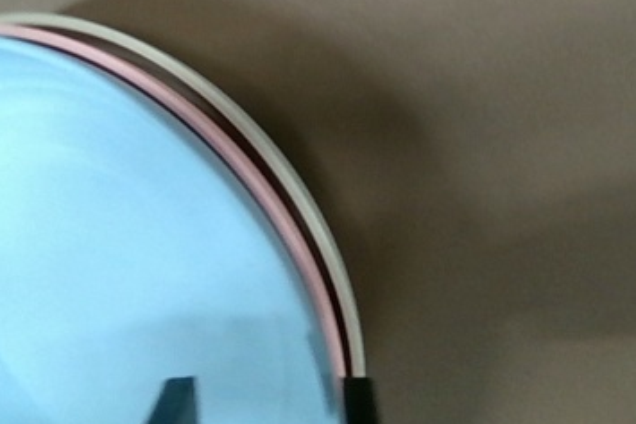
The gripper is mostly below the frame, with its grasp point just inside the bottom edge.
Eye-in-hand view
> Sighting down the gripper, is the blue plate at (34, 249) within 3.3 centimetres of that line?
no
